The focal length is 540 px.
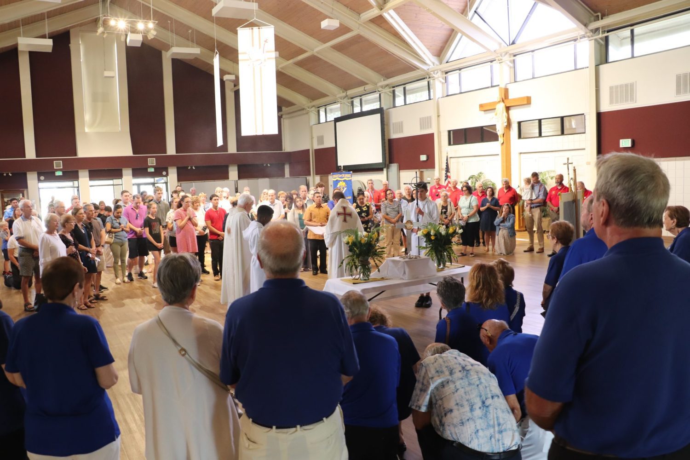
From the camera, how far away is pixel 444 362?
246cm

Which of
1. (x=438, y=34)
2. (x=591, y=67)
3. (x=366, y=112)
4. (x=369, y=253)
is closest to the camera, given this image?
(x=369, y=253)

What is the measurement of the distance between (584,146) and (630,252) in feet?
42.7

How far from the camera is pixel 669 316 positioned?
130 centimetres

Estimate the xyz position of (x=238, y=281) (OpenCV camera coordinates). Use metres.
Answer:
(-1.42, 0.69, 7.21)

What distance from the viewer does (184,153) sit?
72.9 feet

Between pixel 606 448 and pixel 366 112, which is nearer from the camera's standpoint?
pixel 606 448

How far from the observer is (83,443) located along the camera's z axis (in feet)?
7.13

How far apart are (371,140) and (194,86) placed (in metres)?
8.06

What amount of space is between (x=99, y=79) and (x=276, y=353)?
18.5 meters

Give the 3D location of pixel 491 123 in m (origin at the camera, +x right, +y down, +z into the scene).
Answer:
(4.18, -3.06, 15.43)

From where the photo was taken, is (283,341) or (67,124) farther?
(67,124)

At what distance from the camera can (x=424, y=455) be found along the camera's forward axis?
272cm

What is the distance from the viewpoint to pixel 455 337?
325 cm

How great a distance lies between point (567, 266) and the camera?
3.39m

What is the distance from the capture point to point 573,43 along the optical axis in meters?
13.0

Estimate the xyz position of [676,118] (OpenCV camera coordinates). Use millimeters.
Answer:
(6981, -2349, 11359)

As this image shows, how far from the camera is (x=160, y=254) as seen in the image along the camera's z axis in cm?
946

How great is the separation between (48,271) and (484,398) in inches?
76.2

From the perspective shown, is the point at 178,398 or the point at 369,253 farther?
the point at 369,253

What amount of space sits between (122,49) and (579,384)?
22580mm

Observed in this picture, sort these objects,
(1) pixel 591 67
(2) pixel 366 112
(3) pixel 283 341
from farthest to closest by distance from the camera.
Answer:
(2) pixel 366 112
(1) pixel 591 67
(3) pixel 283 341

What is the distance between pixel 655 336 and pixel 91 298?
854cm
